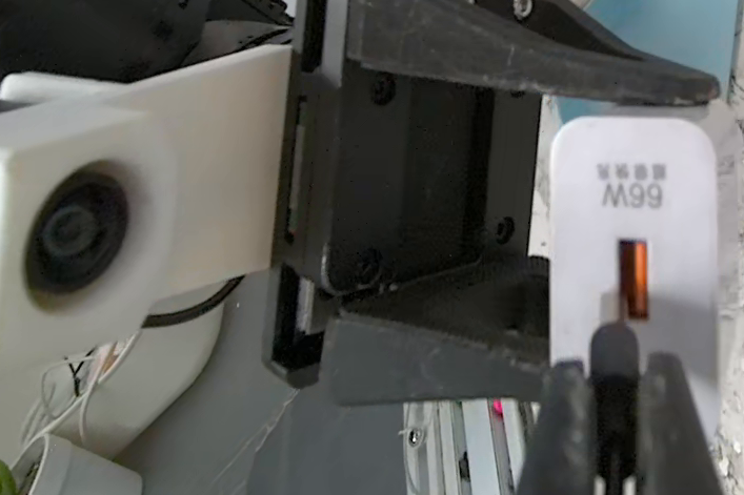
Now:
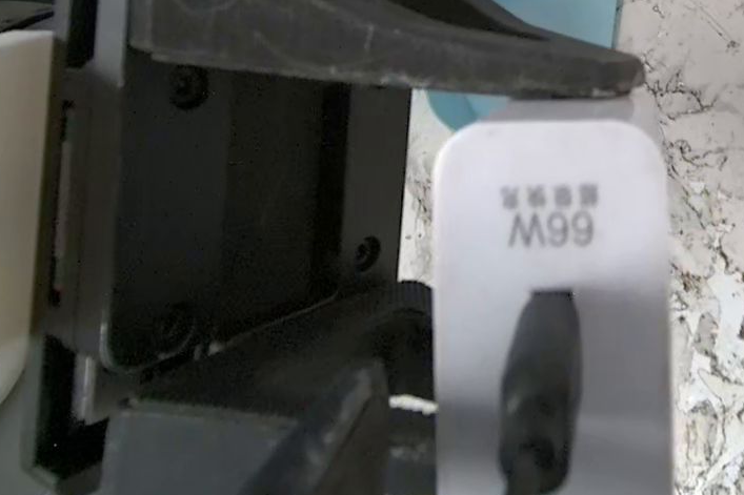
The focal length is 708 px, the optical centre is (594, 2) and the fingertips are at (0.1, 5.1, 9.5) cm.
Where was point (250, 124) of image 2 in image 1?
[423, 119]
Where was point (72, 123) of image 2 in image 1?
[304, 112]
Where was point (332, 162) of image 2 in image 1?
[479, 151]
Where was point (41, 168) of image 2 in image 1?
[281, 144]
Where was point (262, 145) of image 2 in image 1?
[430, 135]
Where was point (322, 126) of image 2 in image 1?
[473, 123]
